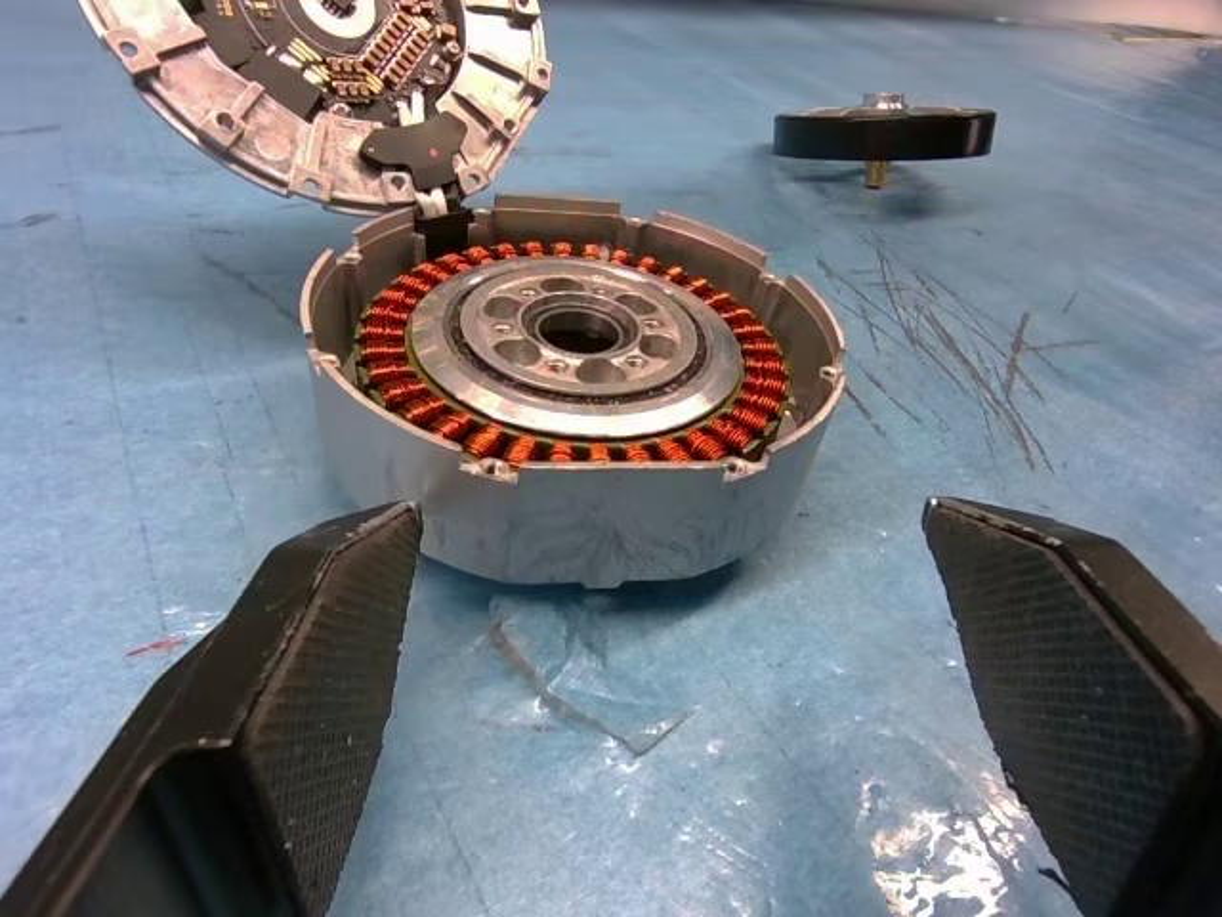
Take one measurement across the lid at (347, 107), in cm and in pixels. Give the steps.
Physical size ~ 7.8 cm
Endpoints: (153, 107), (535, 107)
Apparent size = 535 - 153 = 382 px
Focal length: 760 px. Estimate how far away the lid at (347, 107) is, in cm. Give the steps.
Distance from the camera = focal length * physical size / apparent size = 760 * 7.8 / 382 = 15.5 cm
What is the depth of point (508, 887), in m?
0.09
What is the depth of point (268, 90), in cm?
14.5
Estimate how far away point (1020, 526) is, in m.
0.08
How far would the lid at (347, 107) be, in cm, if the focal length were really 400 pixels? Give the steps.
Distance from the camera = focal length * physical size / apparent size = 400 * 7.8 / 382 = 8.2 cm
